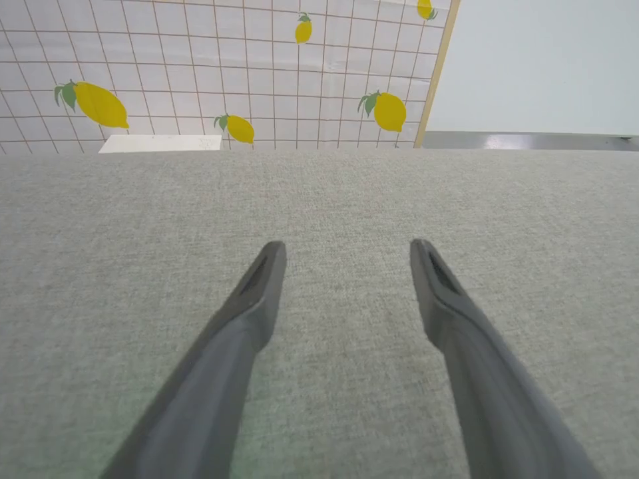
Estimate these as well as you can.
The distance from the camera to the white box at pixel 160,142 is 681 millimeters.
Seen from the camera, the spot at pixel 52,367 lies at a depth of 110 millimeters.
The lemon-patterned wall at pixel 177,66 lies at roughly 616 millimeters from the camera.
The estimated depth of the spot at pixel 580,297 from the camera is 142 millimeters.
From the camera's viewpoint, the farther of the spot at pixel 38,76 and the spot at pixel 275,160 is the spot at pixel 38,76.
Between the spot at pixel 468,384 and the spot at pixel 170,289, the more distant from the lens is the spot at pixel 170,289.
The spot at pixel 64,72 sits 592 millimeters from the camera.
